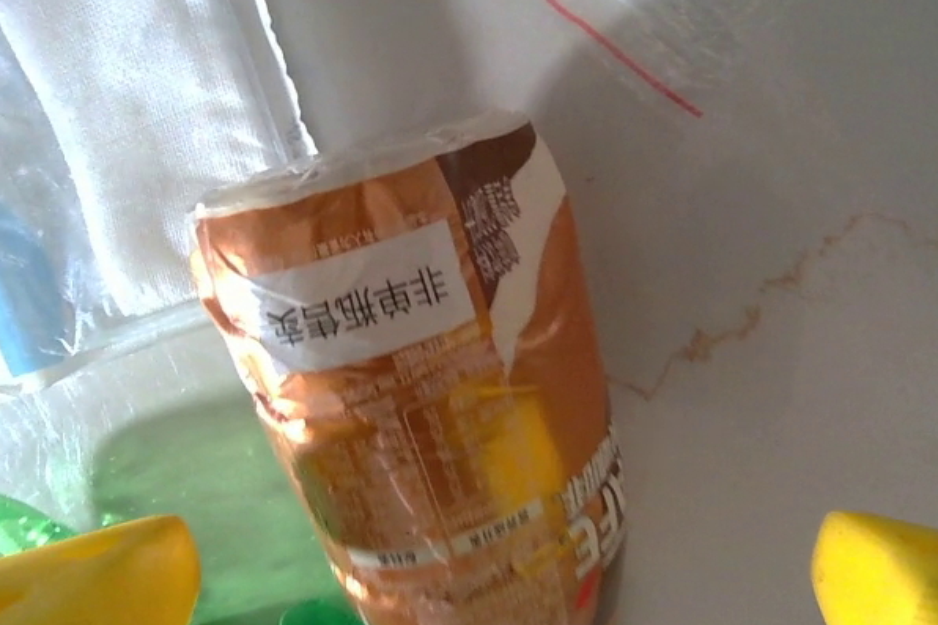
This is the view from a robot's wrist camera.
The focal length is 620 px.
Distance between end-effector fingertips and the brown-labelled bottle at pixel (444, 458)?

1.9 centimetres

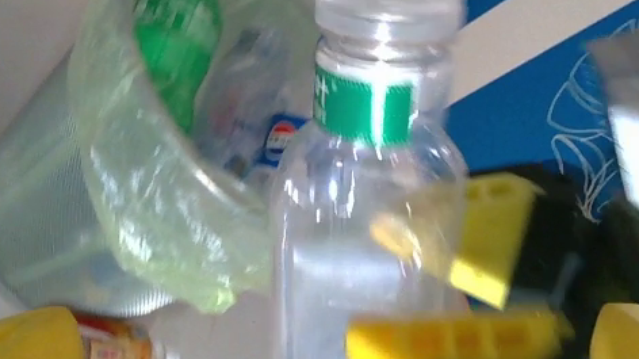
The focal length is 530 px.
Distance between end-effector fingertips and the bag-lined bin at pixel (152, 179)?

20.8 centimetres

